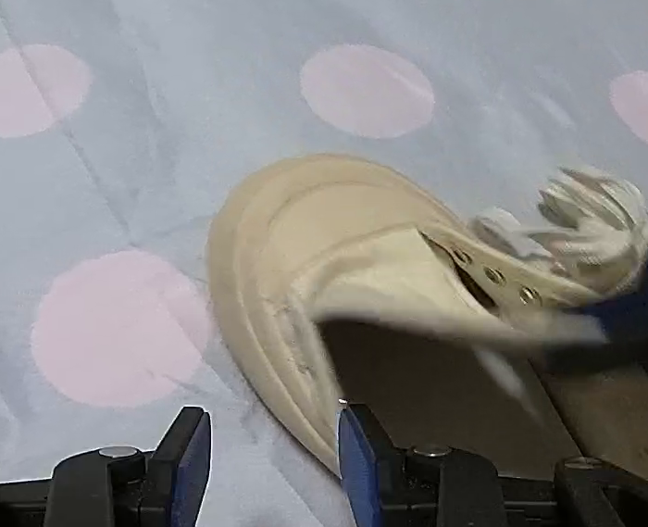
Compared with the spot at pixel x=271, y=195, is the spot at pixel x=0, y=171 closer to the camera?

no

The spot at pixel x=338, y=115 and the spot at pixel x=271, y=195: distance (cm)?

11 centimeters

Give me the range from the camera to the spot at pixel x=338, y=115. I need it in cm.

35 centimeters

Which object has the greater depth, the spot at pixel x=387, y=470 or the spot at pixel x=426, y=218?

the spot at pixel x=426, y=218

